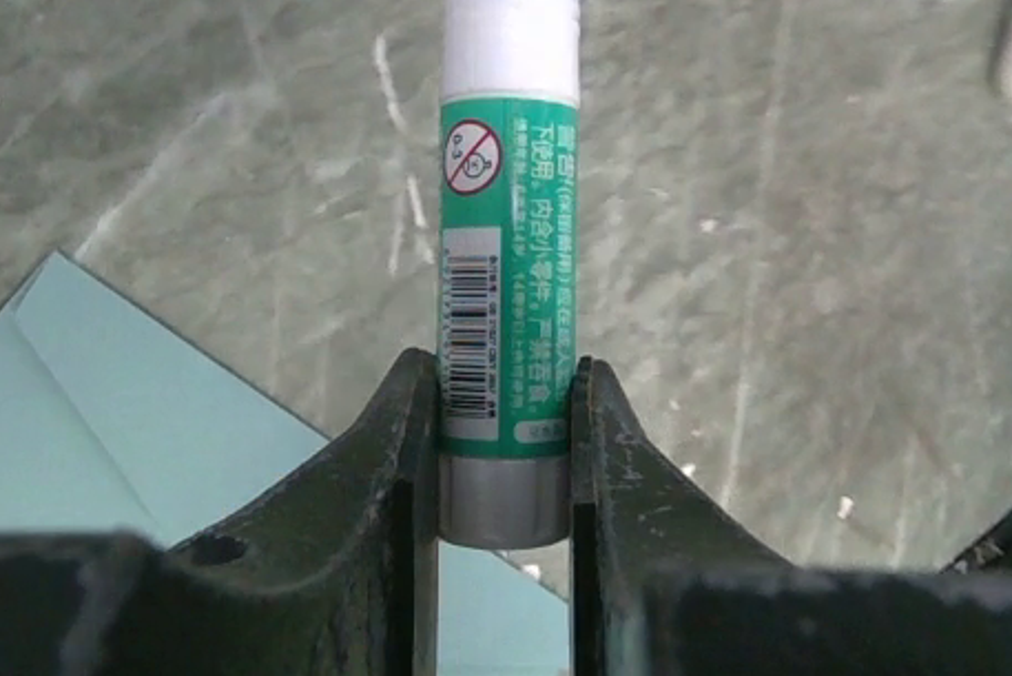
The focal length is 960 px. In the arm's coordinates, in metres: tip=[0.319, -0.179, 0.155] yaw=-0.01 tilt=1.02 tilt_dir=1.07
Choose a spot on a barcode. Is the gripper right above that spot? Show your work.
Barcode: at (468, 326)
Spot straight below the gripper: (232, 306)
Error right in the image ≈ -0.019 m (as if seen from straight overhead; perspective puts the point's pixel right of the landing spot)
Error up in the image ≈ 0.009 m (as if seen from straight overhead; perspective puts the point's pixel below the landing spot)
Image right, in the arm's axes = (cos(yaw), sin(yaw)) = (cos(-0.01), sin(-0.01)) = (1.000, -0.010)
Image up, in the arm's axes = (-sin(yaw), cos(yaw)) = (0.010, 1.000)
Move = error right × image right + error up × image up = -0.019 × (1.000, -0.010) + 0.009 × (0.010, 1.000) = (-0.019, 0.009) m
New position = tip + move = (0.319, -0.179) + (-0.019, 0.009) = (0.300, -0.170) m
Length of the move = √((-0.019)² + 0.009²) = 0.021 m
Lined up (within 0.02 m)? 0.021 ≥ 0.02, so no
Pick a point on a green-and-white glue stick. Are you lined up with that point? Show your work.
Green-and-white glue stick: at (512, 21)
Spot straight below the gripper: (232, 306)
Error right in the image ≈ -0.013 m (as if seen from straight overhead; perspective puts the point's pixel right of the landing spot)
Error up in the image ≈ 0.050 m
Image right, in the arm's axes = (cos(yaw), sin(yaw)) = (cos(-0.01), sin(-0.01)) = (1.000, -0.010)
Image up, in the arm's axes = (-sin(yaw), cos(yaw)) = (0.010, 1.000)
Move = error right × image right + error up × image up = -0.013 × (1.000, -0.010) + 0.050 × (0.010, 1.000) = (-0.012, 0.050) m
New position = tip + move = (0.319, -0.179) + (-0.012, 0.050) = (0.307, -0.129) m
Length of the move = √((-0.012)² + 0.050²) = 0.051 m
Lined up (within 0.02 m)? 0.051 ≥ 0.02, so no
